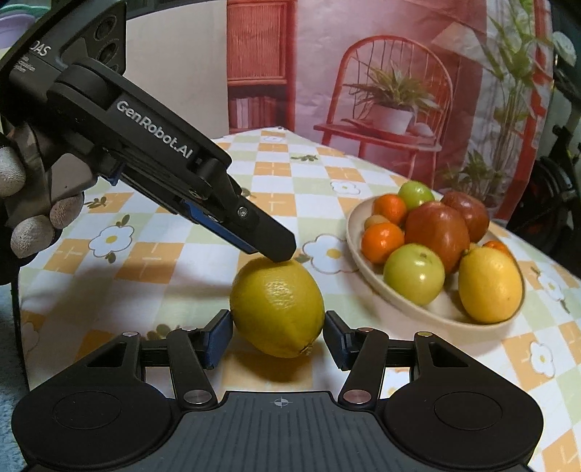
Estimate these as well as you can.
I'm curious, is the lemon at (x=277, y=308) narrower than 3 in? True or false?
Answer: True
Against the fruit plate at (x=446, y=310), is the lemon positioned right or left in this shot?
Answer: left
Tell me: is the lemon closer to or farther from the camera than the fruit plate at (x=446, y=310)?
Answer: closer
